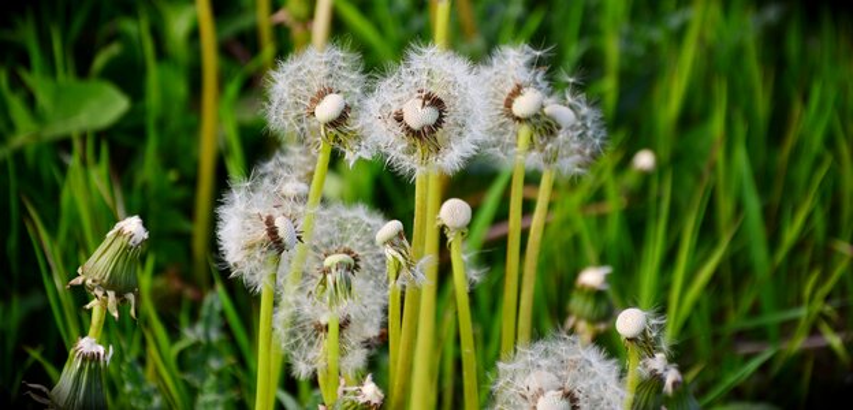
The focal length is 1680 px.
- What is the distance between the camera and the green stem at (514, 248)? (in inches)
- 23.9in
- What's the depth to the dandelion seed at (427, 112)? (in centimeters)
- 55.5cm
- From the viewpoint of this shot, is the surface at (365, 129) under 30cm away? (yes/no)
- No
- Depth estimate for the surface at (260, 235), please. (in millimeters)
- 559mm
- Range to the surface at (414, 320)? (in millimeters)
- 591mm
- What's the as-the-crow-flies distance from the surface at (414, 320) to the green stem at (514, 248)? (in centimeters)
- 4.7cm
